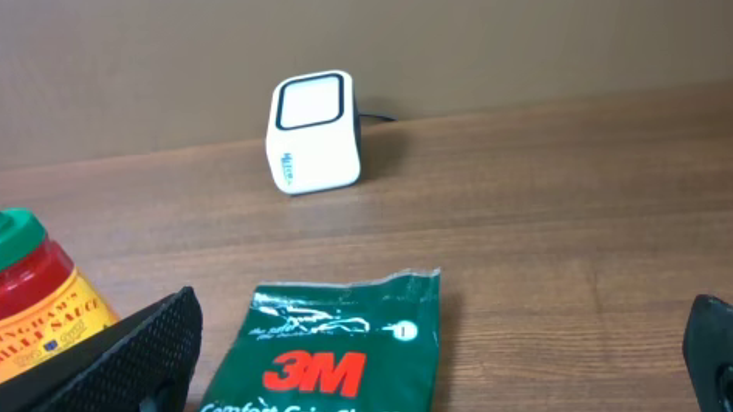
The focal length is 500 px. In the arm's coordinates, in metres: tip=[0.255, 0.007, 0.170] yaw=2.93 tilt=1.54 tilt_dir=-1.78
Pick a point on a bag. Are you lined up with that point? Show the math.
Bag: at (332, 353)
Spot straight below the gripper: below the image
Error right in the image ~ -0.092 m
Error up in the image ~ 0.145 m
Image right, in the arm's axes = (cos(yaw), sin(yaw)) = (cos(2.93), sin(2.93)) = (-0.978, 0.210)
Image up, in the arm's axes = (-sin(yaw), cos(yaw)) = (-0.210, -0.978)
Move = error right * image right + error up * image up = -0.092 * (-0.978, 0.210) + 0.145 * (-0.210, -0.978) = (0.060, -0.161) m
New position = tip + move = (0.255, 0.007) + (0.060, -0.161) = (0.315, -0.154) m
Distance to move = sqrt(0.060**2 + (-0.161)**2) = 0.172 m
Lined up (within 0.02 m)? 0.172 >= 0.02, so no
